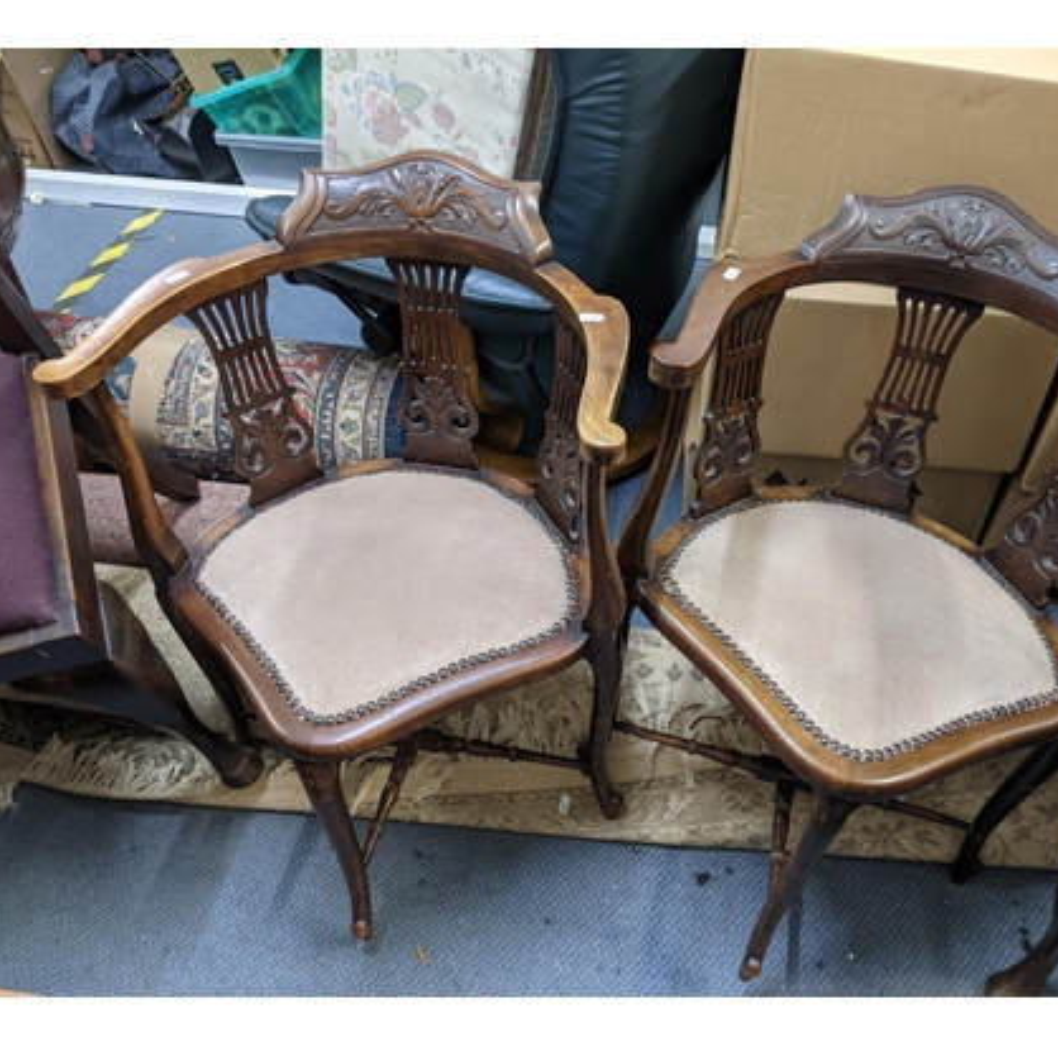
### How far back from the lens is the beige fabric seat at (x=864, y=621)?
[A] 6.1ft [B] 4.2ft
[B]

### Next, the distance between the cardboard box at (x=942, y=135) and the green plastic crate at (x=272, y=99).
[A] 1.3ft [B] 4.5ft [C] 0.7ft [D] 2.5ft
[B]

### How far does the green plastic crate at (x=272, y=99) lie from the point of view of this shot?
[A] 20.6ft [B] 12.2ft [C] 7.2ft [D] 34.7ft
[C]

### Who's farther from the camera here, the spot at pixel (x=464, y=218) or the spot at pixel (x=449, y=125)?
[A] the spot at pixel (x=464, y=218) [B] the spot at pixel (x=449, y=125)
[B]

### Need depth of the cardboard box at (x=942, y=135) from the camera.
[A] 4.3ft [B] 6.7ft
[A]

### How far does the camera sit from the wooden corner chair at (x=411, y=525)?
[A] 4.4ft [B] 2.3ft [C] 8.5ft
[A]

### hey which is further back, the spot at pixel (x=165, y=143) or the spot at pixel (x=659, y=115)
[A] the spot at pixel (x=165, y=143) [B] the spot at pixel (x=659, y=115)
[A]

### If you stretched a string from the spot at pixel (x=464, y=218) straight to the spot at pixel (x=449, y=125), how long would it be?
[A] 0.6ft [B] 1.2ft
[B]

